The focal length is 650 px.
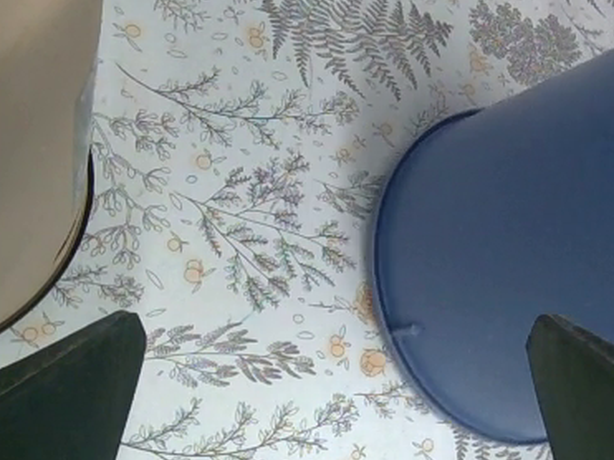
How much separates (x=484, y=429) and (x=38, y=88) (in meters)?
0.36

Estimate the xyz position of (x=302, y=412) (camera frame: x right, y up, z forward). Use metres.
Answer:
(-0.003, -0.109, 0.383)

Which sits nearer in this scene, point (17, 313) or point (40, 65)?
point (40, 65)

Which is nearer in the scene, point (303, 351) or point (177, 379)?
point (177, 379)

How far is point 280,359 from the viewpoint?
1.265ft

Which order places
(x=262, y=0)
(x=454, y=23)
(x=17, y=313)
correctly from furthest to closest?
(x=454, y=23), (x=262, y=0), (x=17, y=313)

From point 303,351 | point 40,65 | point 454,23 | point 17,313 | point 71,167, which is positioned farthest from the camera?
point 454,23

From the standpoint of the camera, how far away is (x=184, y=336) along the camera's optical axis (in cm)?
36.7

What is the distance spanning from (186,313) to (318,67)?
19.1 cm

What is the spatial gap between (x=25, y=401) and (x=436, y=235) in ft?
0.95

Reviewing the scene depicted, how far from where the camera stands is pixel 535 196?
29.1 centimetres

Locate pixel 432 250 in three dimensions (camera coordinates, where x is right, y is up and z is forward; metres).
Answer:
(0.072, -0.012, 0.365)

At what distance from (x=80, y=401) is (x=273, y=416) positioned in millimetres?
271

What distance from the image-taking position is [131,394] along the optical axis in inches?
5.76

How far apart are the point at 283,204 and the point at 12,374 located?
1.014ft

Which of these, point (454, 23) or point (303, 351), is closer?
point (303, 351)

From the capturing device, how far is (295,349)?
0.39 meters

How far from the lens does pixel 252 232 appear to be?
397mm

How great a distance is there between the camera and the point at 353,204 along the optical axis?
429 mm

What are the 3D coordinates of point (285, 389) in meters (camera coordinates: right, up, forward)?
(-0.012, -0.095, 0.382)

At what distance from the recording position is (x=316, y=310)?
0.40 m

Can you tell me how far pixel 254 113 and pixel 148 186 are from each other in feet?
0.28

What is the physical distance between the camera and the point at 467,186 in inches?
13.45
